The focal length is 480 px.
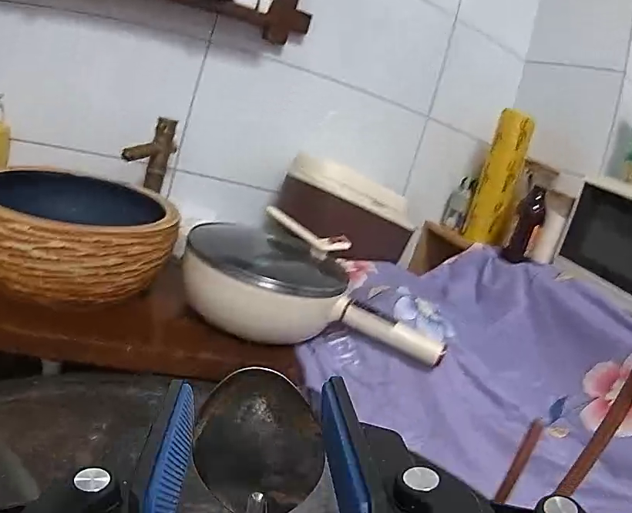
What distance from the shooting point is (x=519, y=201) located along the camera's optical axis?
111.9 cm

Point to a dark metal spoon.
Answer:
(259,456)

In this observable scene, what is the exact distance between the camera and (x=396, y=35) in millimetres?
1097

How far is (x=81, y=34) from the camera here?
829 millimetres

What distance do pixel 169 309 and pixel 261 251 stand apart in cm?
18.3

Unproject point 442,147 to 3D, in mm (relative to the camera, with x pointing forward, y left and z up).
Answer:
(1259, -356, 301)

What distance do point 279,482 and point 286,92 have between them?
1039 millimetres

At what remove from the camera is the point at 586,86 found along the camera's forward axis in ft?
3.486

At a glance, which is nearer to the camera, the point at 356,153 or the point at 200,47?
the point at 200,47

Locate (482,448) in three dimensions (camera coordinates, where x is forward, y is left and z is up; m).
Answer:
(0.682, -0.275, -0.303)

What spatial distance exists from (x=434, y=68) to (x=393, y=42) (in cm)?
14.1

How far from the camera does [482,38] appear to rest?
3.900ft

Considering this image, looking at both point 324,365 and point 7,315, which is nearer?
point 7,315

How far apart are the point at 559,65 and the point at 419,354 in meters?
0.973

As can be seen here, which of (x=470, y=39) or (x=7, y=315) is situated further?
(x=470, y=39)

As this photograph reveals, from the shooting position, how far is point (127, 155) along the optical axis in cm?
83.1

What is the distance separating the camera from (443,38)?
45.02 inches

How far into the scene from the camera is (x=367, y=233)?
960 mm
